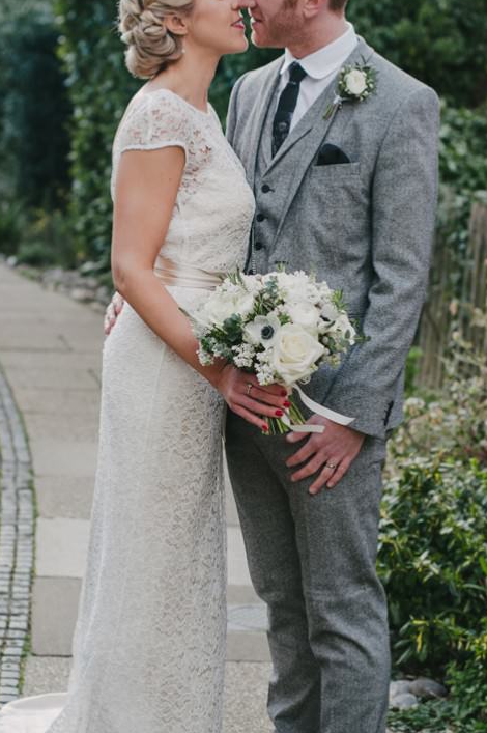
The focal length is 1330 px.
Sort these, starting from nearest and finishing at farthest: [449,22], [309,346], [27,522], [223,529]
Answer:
[309,346]
[223,529]
[27,522]
[449,22]

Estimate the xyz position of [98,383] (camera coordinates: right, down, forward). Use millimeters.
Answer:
(-977, 112, 8988)

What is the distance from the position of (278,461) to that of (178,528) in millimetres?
314

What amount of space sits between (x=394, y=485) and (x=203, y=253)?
2.15 meters

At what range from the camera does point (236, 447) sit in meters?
3.34

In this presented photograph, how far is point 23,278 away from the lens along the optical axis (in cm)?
1501

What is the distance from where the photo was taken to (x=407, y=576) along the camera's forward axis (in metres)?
4.60

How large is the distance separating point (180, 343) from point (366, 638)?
83cm

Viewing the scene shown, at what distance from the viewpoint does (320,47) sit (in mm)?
3220

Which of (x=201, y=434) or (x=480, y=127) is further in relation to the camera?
(x=480, y=127)

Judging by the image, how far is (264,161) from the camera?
3.25 m

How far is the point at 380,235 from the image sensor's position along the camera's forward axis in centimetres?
304

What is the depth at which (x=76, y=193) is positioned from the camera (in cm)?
1360

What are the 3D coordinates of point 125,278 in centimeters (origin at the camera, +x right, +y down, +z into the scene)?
(-27, -20, 309)

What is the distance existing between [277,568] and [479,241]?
531cm

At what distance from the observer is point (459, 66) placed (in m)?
10.7

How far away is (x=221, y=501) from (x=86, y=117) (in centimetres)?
1011

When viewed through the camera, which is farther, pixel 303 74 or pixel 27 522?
pixel 27 522

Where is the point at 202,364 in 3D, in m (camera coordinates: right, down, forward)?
(-0.09, 0.00, 2.99)

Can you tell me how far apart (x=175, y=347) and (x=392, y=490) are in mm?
2245

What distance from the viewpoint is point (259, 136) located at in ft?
10.9

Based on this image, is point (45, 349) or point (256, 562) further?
point (45, 349)

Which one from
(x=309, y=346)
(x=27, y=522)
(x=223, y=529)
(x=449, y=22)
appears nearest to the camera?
(x=309, y=346)
